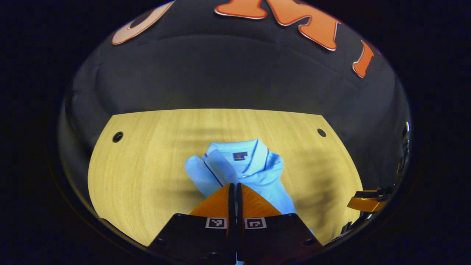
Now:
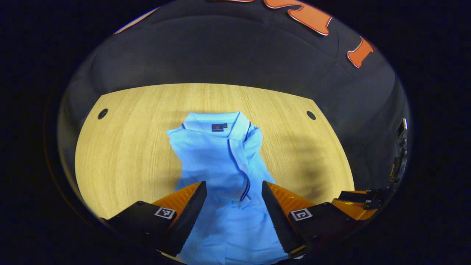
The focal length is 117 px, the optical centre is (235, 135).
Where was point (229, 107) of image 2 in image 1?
[246, 133]
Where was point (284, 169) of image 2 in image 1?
[299, 188]
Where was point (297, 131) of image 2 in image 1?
[310, 151]
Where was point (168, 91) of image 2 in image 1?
[185, 116]
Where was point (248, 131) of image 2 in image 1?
[268, 159]
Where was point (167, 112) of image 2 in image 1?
[188, 139]
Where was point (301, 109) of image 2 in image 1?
[312, 128]
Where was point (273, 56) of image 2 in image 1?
[284, 79]
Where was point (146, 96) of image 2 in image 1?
[163, 121]
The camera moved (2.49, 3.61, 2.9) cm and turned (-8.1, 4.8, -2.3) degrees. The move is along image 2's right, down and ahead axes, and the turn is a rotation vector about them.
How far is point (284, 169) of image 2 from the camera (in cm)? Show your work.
In image 1: (299, 188)
Lens distortion: too large to triangulate
Estimated depth ≈ 26.3 cm
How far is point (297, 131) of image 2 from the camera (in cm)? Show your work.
In image 1: (310, 151)
Lens distortion: too large to triangulate
Estimated depth ≈ 35.2 cm
